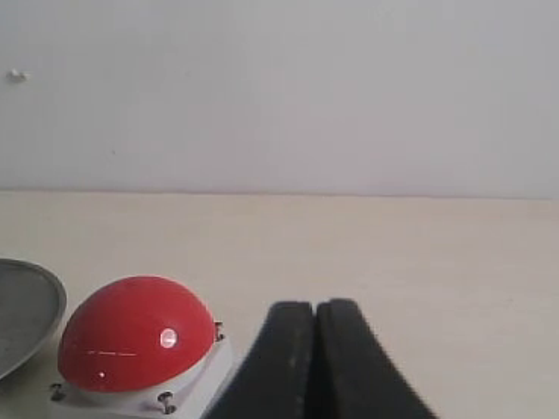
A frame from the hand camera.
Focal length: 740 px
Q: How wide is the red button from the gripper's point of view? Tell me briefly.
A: About 8.8 cm.
